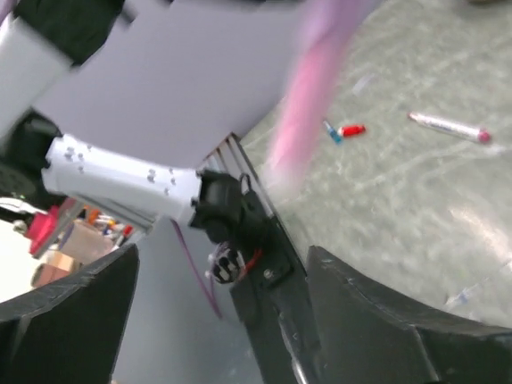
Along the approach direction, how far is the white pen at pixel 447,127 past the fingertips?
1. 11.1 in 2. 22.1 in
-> 1.
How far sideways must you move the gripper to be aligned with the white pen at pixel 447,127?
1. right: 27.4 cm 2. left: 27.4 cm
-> 1.
